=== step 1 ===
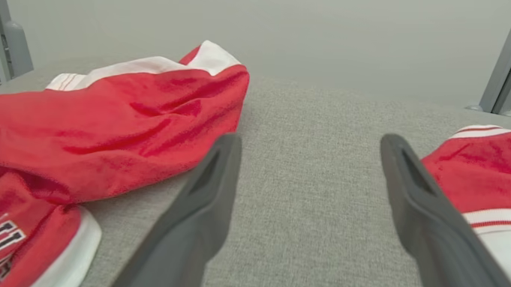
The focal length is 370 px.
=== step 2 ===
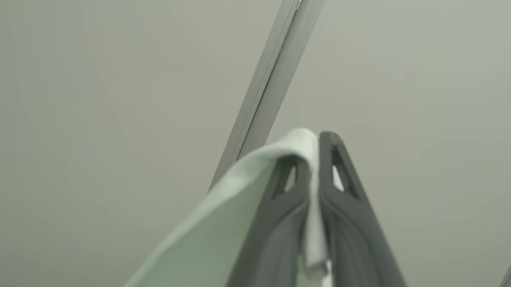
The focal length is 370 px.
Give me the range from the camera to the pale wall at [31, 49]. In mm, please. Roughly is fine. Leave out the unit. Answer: 460
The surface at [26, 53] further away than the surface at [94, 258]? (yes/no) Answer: No.
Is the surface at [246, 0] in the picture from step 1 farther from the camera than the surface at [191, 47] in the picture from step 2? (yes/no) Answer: Yes.
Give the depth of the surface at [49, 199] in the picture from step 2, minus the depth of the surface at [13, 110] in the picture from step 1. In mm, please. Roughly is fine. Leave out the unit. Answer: 271
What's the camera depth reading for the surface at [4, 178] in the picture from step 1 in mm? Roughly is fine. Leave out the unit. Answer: 199
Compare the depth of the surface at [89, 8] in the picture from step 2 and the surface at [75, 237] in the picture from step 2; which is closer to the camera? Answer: surface at [89, 8] in the picture from step 2
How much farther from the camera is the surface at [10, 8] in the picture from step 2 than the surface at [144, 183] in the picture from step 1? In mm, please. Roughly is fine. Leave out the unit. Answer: 209
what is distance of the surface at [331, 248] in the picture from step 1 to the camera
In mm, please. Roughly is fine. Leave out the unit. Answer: 213
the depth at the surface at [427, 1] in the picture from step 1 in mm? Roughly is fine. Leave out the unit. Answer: 584
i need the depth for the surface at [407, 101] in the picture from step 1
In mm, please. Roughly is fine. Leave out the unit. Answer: 379
